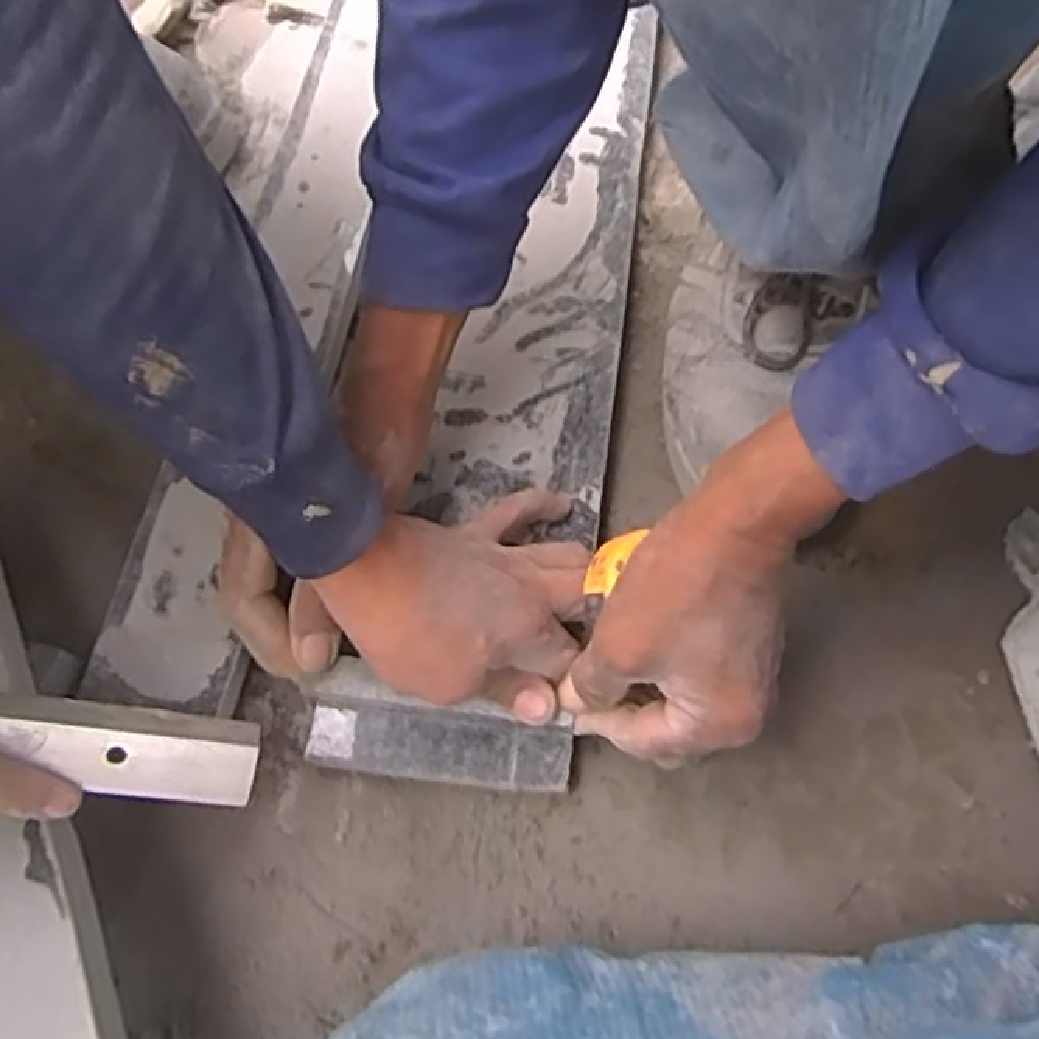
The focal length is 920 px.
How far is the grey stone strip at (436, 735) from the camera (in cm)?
41.7
